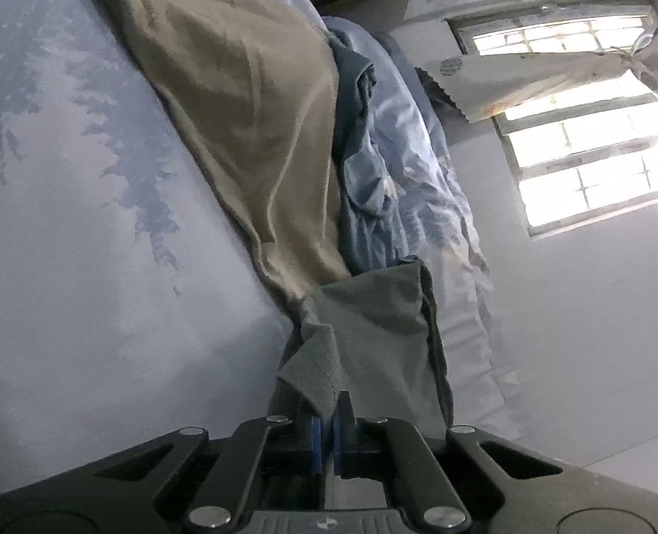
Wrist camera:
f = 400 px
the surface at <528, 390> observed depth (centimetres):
145
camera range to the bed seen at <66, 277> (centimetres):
11
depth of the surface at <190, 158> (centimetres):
21
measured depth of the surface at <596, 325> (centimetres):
136
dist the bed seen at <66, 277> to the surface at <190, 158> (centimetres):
12
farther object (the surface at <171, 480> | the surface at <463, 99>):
surface at <463, 99>
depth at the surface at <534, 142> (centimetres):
141
